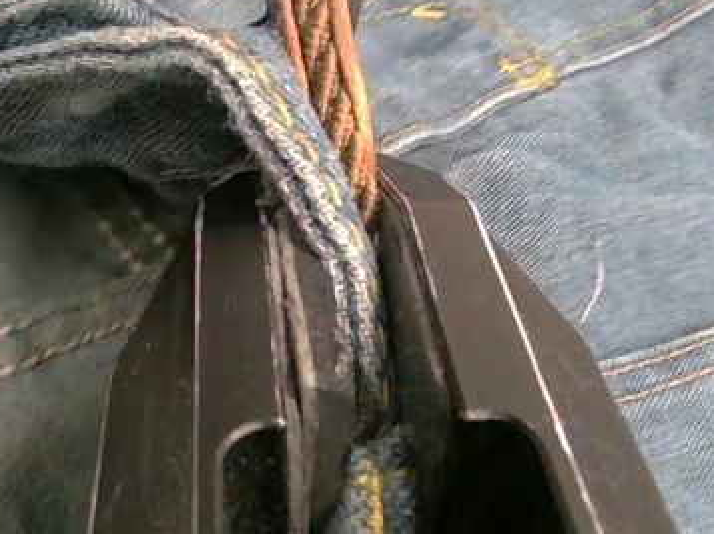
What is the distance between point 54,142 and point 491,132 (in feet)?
0.348

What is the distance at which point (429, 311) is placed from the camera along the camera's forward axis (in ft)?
0.219

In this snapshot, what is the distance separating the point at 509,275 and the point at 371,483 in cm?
2.1

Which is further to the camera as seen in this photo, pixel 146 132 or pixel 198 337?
pixel 146 132

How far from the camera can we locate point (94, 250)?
4.85 inches

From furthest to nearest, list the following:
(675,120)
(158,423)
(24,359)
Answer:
(675,120)
(24,359)
(158,423)

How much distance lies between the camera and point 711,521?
0.465ft

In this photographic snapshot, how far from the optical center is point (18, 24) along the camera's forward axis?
7.9 centimetres

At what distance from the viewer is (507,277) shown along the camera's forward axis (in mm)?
71

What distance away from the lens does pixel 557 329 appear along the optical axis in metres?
0.069

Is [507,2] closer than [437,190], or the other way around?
[437,190]

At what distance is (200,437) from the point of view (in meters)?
0.057

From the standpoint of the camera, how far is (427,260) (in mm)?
70

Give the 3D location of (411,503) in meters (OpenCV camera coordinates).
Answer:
(0.004, 0.019, 0.067)

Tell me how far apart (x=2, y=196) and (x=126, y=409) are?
0.076m

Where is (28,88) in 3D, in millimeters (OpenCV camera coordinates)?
(-36, -19, 81)

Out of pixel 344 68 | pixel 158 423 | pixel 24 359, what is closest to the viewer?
pixel 158 423

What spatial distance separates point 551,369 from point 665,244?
11.4 cm

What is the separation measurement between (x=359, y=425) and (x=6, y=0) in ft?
0.186

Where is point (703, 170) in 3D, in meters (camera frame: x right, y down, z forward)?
(0.080, -0.023, 0.193)

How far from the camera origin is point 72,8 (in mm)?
78
